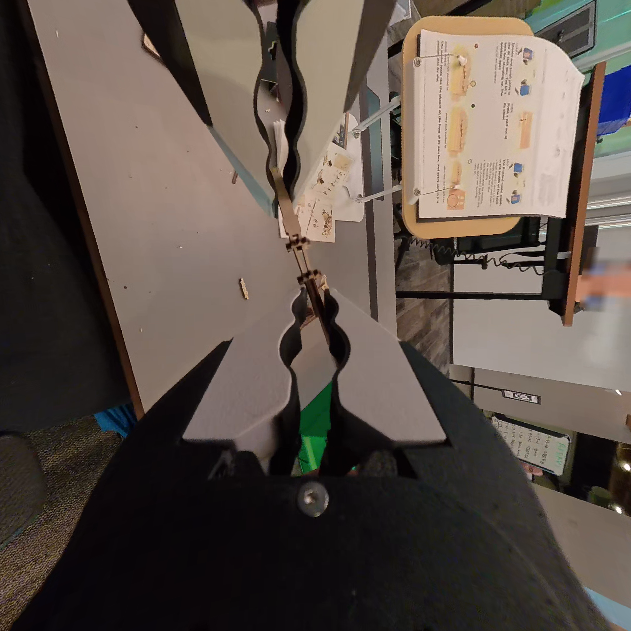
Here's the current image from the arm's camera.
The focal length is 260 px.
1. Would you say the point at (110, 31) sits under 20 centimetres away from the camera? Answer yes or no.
no
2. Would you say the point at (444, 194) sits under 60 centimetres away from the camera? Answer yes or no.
yes
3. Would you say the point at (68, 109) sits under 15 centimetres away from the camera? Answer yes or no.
no
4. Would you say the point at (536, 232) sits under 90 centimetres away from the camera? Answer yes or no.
no
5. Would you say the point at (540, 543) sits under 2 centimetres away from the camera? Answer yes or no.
no
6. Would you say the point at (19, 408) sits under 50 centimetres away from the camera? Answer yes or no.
yes
